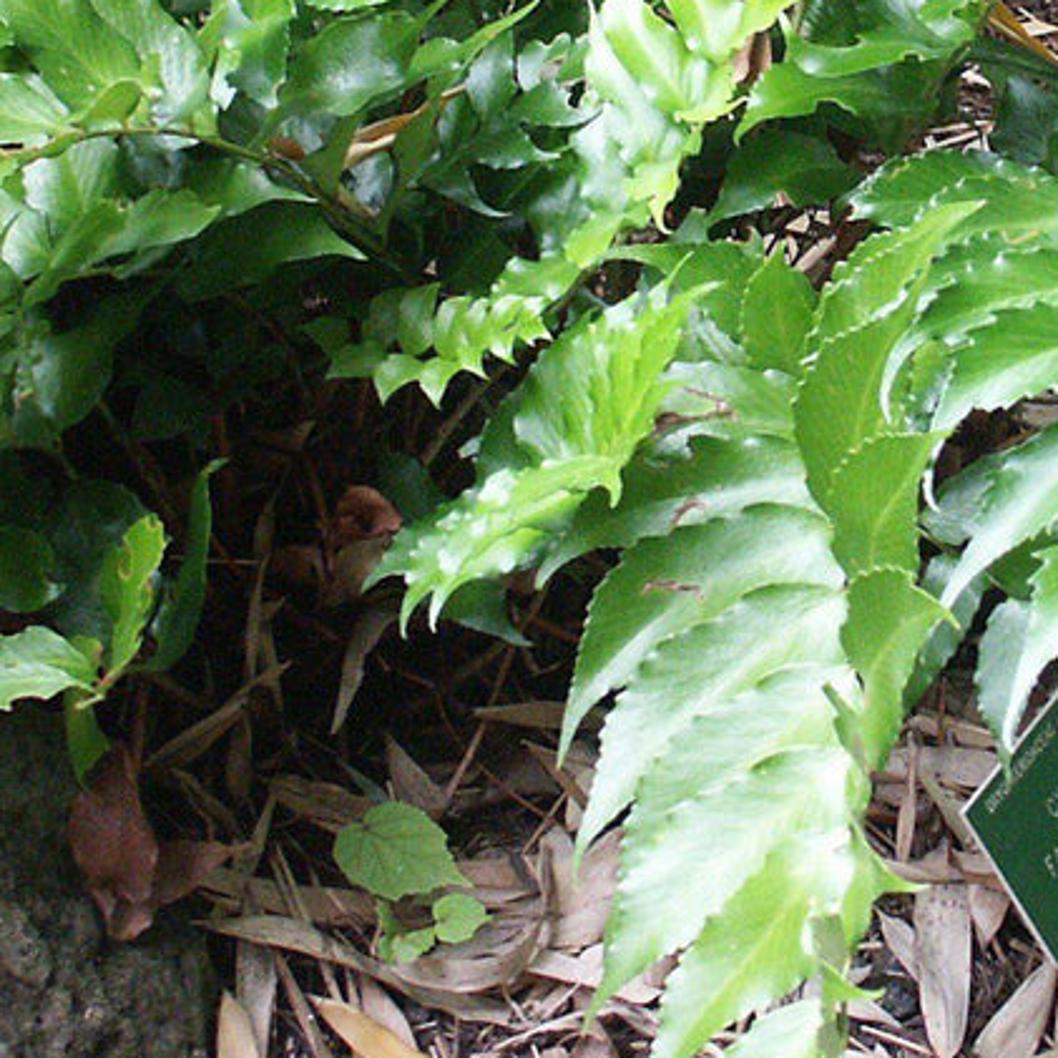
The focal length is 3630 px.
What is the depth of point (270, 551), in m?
1.300
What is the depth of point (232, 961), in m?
1.253
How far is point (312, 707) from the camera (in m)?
1.310
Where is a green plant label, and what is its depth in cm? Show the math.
Location: (1051, 828)
Opposite edges: (1046, 704), (1056, 958)
Size in pixels = √((1056 - 1046)² + (958 - 704)²) = 254 px
True size ≈ 8.4 cm
Distance from the camera = focal length × true size / size in pixels = 3630 × 8.4 / 254 = 120.0 cm
